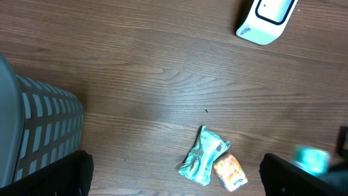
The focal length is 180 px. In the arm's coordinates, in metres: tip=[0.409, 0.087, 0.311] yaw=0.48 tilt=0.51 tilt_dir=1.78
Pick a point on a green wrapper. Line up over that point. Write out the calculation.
Green wrapper: at (203, 158)
Going straight down, the gripper lands at: (154, 117)
Offset right in the image ≈ 0.110 m
Offset up in the image ≈ -0.089 m
Image right, in the arm's axes = (cos(yaw), sin(yaw)) = (cos(0.48), sin(0.48)) = (0.887, 0.462)
Image up, in the arm's axes = (-sin(yaw), cos(yaw)) = (-0.462, 0.887)
Move = offset right × image right + offset up × image up = 0.110 × (0.887, 0.462) + (-0.089) × (-0.462, 0.887) = (0.139, -0.028) m
Goal = tip + move = (0.409, 0.087) + (0.139, -0.028) = (0.548, 0.059) m
Length of the move = √(0.139² + (-0.028)²) = 0.142 m
Lined up before the move (within 0.02 m)? 0.142 ≥ 0.02, so no
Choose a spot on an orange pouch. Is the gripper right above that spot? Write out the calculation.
Orange pouch: at (231, 172)
Going straight down, the gripper lands at: (154, 117)
Offset right in the image ≈ 0.176 m
Offset up in the image ≈ -0.124 m
Image right, in the arm's axes = (cos(yaw), sin(yaw)) = (cos(0.48), sin(0.48)) = (0.887, 0.462)
Image up, in the arm's axes = (-sin(yaw), cos(yaw)) = (-0.462, 0.887)
Move = offset right × image right + offset up × image up = 0.176 × (0.887, 0.462) + (-0.124) × (-0.462, 0.887) = (0.213, -0.029) m
Goal = tip + move = (0.409, 0.087) + (0.213, -0.029) = (0.622, 0.058) m
Length of the move = √(0.213² + (-0.029)²) = 0.215 m
Lined up (within 0.02 m)? 0.215 ≥ 0.02, so no
